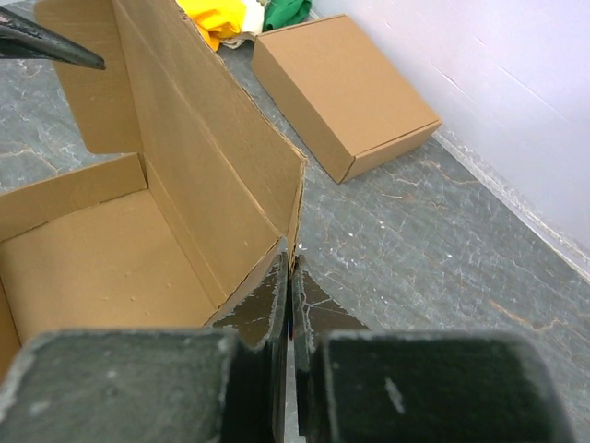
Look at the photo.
For this image, determine the depth of pixel [164, 218]. In inches, please. Return JSON.
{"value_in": 17.1}
So how far away from us is pixel [444, 89] in this picture in inches? Return JSON.
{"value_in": 22.2}
Can you see whether pixel [363, 276] or pixel [149, 148] is farther from the camera? Return JSON.
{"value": "pixel [363, 276]"}
If I'm looking through this camera, how far away is pixel [106, 242] in inches? Return JSON.
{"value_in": 16.2}
